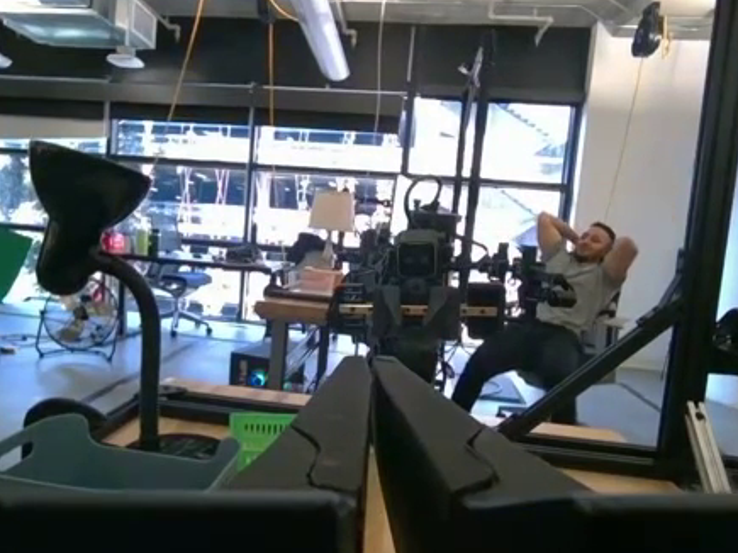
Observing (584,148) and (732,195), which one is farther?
(584,148)

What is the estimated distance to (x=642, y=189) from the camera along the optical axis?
4194 mm

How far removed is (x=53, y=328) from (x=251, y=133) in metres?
2.21

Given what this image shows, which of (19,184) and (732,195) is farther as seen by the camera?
(19,184)

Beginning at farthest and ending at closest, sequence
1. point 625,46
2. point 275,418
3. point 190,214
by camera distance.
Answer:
1. point 190,214
2. point 625,46
3. point 275,418

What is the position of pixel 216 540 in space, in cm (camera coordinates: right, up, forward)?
(-1.0, -1.7, 3.5)

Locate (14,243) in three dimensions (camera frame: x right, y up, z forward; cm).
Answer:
(-233.1, 21.9, 341.4)

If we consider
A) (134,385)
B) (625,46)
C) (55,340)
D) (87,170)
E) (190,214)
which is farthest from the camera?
(190,214)

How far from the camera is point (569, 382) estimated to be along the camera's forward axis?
0.74 m

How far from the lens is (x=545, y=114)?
443.1 centimetres

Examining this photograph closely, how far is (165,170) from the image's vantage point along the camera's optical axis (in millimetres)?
4709

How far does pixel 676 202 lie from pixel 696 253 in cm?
391.1

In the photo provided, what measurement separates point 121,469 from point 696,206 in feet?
2.46

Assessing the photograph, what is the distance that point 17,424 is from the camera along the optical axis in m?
2.61

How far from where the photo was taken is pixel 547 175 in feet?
14.69

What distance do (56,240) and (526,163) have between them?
4.32 metres

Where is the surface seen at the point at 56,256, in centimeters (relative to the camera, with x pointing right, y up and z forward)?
(-32.9, 2.1, 55.2)

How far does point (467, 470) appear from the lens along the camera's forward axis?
0.210ft

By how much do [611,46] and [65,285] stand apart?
178.65 inches

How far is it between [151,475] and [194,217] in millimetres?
4429

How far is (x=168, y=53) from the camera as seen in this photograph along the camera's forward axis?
4.66 metres

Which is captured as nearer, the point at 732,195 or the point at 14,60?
the point at 732,195

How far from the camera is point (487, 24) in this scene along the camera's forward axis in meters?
4.30
